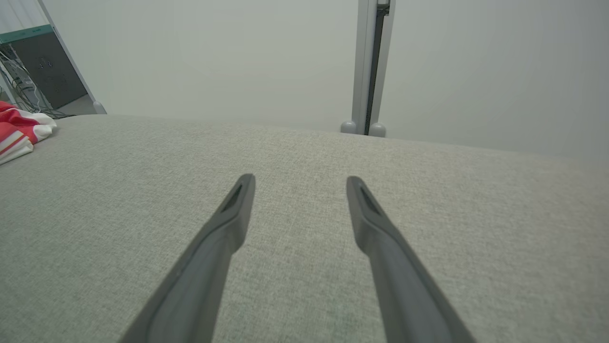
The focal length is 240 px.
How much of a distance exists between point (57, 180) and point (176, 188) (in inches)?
6.10

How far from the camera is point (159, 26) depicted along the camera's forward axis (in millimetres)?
594

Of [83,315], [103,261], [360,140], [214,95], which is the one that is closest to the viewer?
[83,315]

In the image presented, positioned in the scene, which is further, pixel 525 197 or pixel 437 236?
pixel 525 197

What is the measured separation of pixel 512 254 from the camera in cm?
14.7

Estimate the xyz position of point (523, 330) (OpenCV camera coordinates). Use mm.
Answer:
(114, 84, 112)

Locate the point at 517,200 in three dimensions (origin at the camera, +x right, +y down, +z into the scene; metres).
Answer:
(0.178, 0.027, 0.186)

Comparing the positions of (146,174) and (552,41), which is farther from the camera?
(552,41)

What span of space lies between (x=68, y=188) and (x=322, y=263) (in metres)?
0.271

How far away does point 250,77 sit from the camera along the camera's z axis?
59.8 cm

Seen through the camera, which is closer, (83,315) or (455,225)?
(83,315)

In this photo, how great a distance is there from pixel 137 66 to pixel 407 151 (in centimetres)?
82.2

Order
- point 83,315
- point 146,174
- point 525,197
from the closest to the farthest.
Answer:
point 83,315 → point 525,197 → point 146,174

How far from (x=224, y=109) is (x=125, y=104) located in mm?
438

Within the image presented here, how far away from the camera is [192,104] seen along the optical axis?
71.8cm

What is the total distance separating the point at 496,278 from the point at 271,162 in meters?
0.202

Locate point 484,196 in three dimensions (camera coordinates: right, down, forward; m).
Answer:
(0.152, 0.024, 0.191)

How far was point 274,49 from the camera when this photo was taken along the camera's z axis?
53.6 cm

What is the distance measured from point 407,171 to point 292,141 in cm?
13.8

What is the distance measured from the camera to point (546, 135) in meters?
0.452

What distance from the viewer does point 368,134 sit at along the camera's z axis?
1.919 feet

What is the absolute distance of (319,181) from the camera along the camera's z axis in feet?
0.709

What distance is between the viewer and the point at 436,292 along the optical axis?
0.059 metres
